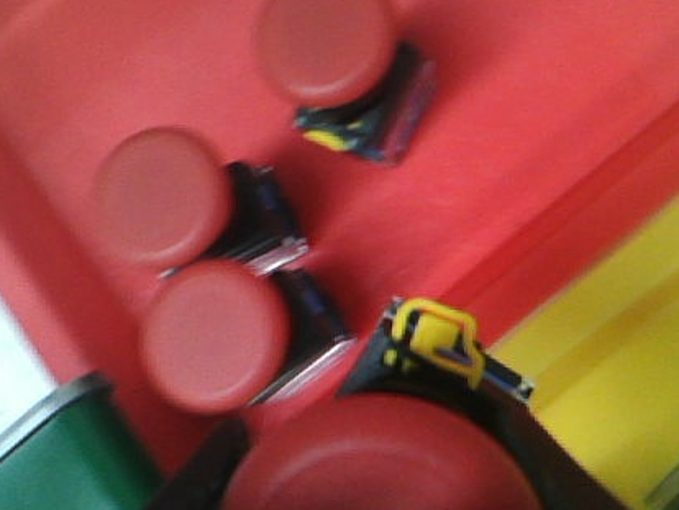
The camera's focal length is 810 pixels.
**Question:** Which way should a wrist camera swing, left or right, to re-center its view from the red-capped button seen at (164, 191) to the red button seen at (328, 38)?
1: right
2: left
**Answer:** 1

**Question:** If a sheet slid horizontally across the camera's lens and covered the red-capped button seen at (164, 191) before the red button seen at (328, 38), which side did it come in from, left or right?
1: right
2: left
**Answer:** 2

